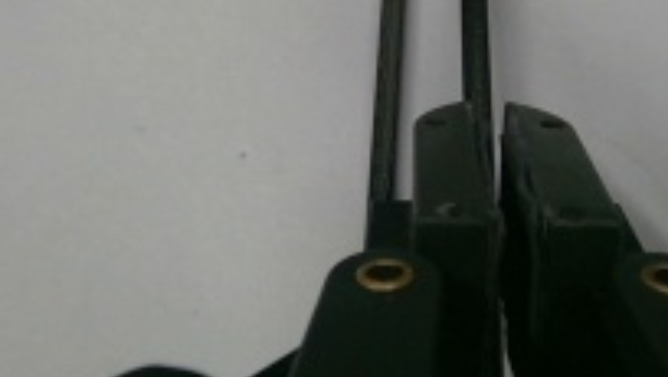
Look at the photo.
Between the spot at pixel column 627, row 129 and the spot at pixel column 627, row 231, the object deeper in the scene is the spot at pixel column 627, row 129.
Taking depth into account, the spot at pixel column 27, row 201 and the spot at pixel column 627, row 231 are 11.4 centimeters apart.
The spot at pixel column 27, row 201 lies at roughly 14.4 centimeters from the camera.
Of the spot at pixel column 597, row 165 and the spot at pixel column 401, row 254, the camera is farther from the spot at pixel column 597, row 165.
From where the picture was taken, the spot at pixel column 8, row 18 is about 16.4 centimeters away.
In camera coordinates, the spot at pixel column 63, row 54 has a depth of 15.7 centimeters.
